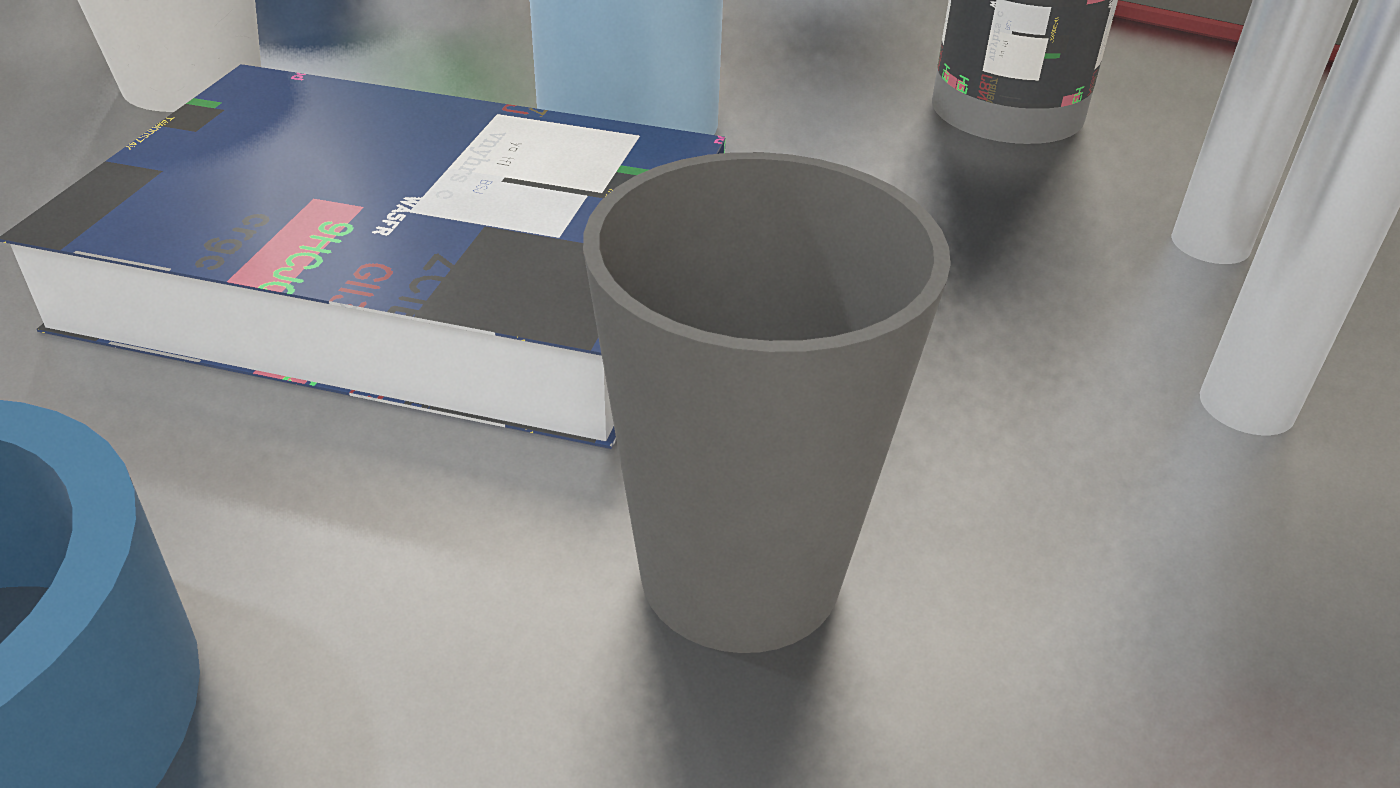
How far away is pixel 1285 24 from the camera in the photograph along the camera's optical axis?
33.4cm

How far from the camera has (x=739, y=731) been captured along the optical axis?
0.240 m

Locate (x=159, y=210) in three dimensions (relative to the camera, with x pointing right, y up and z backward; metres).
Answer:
(-0.157, 0.053, -0.330)

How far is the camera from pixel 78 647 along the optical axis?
196 millimetres

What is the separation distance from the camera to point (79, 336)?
335 millimetres

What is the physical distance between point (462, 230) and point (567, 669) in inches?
5.42

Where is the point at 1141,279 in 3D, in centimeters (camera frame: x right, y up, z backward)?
(14.6, 3.8, -37.6)

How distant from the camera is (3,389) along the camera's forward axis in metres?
0.317

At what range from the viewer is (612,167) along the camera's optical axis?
1.172 ft

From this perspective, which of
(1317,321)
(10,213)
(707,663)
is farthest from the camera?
(10,213)

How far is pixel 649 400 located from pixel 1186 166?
315 millimetres

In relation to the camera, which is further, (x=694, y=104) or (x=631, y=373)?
(x=694, y=104)

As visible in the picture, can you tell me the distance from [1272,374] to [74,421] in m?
0.292

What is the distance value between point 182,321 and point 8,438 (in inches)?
3.66

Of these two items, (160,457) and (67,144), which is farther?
(67,144)

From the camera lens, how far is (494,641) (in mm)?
256

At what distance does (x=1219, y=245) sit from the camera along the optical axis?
14.98 inches
